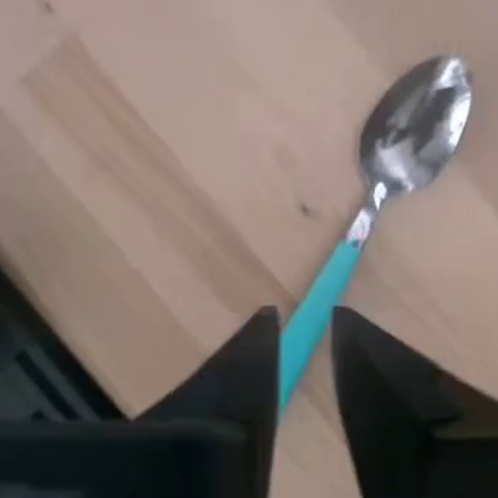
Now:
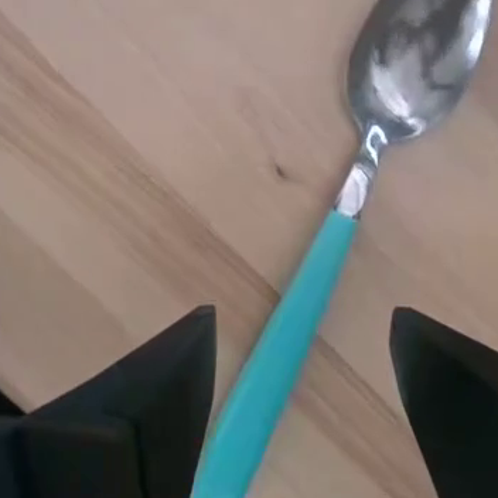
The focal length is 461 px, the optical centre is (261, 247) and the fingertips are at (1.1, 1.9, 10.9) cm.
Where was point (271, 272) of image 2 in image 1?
[291, 285]
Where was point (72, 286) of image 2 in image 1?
[144, 285]
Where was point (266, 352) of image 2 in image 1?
[284, 349]
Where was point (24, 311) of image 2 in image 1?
[106, 300]
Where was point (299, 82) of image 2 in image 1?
[323, 147]
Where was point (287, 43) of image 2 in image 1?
[316, 119]
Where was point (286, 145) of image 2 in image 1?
[311, 191]
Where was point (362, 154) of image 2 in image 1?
[368, 202]
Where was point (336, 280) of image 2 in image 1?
[341, 294]
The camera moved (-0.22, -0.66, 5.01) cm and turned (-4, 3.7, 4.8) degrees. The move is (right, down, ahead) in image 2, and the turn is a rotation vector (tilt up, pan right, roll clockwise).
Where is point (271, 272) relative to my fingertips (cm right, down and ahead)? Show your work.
In image 1: (291, 285)
Lens distortion: small
Without the rotation = (291, 285) rotated by (4, -3.7, -4.8) degrees = (263, 251)
Disparity in y = 251 - 272 = -21 px
Pixels from centre = 251 - 247 = 4 px
Depth = (focal length * move down - pixels from centre * move ahead) / disparity = (461 * (-0.66) - 4 * 5.01) / (-21) = (-304.26 - 20.04) / (-21) = -324.3 / (-21) = 15.4 cm
Right of the camera = (x - centre x) * depth / focal length = (271 - 261) * 15.4 / 461 = 0.3 cm
Down from the camera = (y - centre y) * depth / focal length = (272 - 247) * 15.4 / 461 = 0.8 cm
From the fingertips = (right, down, depth) - fingertips = (0.3, 0.8, 15.4) - (1.1, 1.9, 10.9) = (-0.8, -1.1, 4.5) cm
Between the fingers? no
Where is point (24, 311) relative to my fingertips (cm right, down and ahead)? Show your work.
In image 1: (106, 300)
Lens distortion: small
Without the rotation = (106, 300) rotated by (4, -3.7, -4.8) degrees = (77, 283)
Disparity in x = 77 - 24 = 53 px
Pixels from centre = 77 - 261 = -184 px
Depth = (focal length * move right - pixels from centre * move ahead) / disparity = (461 * (-0.22) - (-184) * 5.01) / 53 = (-101.42 - (-921.84)) / 53 = 820.42 / 53 = 15.5 cm
Right of the camera = (x - centre x) * depth / focal length = (24 - 261) * 15.5 / 461 = -8.0 cm
Down from the camera = (y - centre y) * depth / focal length = (311 - 247) * 15.5 / 461 = 2.2 cm
From the fingertips = (right, down, depth) - fingertips = (-8.0, 2.2, 15.5) - (1.1, 1.9, 10.9) = (-9.1, 0.3, 4.6) cm
Between the fingers? no
